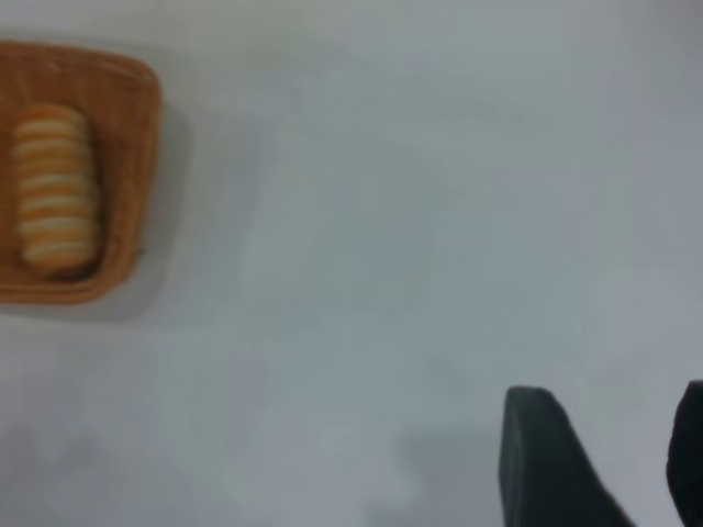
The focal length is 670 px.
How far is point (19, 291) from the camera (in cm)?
49.5
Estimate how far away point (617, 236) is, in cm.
58.4
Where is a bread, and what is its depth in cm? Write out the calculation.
Location: (52, 153)
Edge pixels: (50, 104), (63, 276)
Span in the image = sqrt((63 - 50)^2 + (276 - 104)^2) = 172 px
True span: about 14.9 cm
Depth = focal length * true span / span in the image = 670 * 14.9 / 172 = 58.0 cm
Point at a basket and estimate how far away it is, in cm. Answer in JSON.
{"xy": [108, 87], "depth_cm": 56.3}
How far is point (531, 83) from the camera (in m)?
0.617
